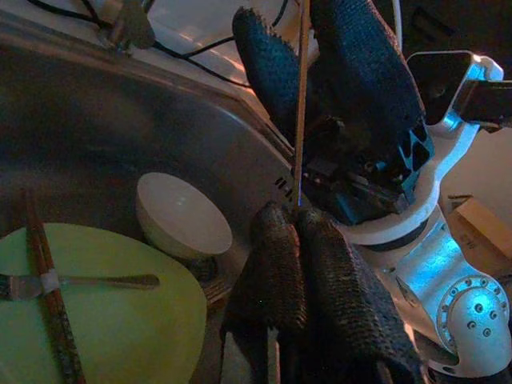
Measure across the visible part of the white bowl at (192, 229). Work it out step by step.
Physical span ≈ 13.2 cm
Edges: (137, 189), (223, 251)
Span in pixels = √((223 - 137)² + (251 - 189)²) = 106 px
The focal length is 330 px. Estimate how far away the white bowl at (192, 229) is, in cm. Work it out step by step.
Distance from the camera = focal length · physical span / span in pixels = 330 · 13.2 / 106 = 41.1 cm
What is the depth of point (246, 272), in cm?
7.0
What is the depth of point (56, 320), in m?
0.28
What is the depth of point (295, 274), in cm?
6.5
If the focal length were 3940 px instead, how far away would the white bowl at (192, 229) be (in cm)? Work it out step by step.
Distance from the camera = focal length · physical span / span in pixels = 3940 · 13.2 / 106 = 490.6 cm
